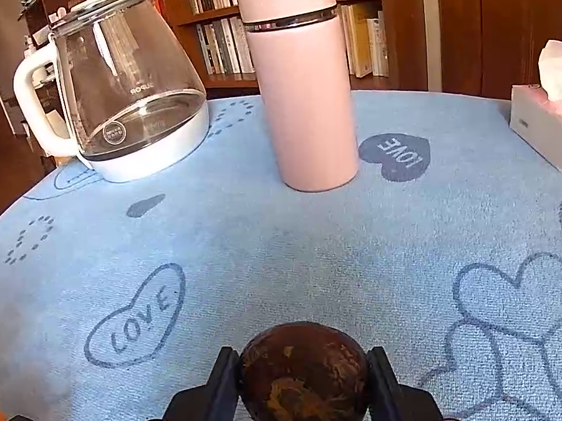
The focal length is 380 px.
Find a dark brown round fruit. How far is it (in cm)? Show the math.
Location: (304, 384)
Edge pixels: (241, 384), (367, 384)
Size in pixels = 367 − 241 = 126 px
Real size ≈ 3.7 cm
Distance = focal length × real size ÷ size in pixels = 380 × 3.7 ÷ 126 = 11.2 cm
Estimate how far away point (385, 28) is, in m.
0.810
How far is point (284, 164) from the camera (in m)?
0.282
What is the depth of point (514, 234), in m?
0.212
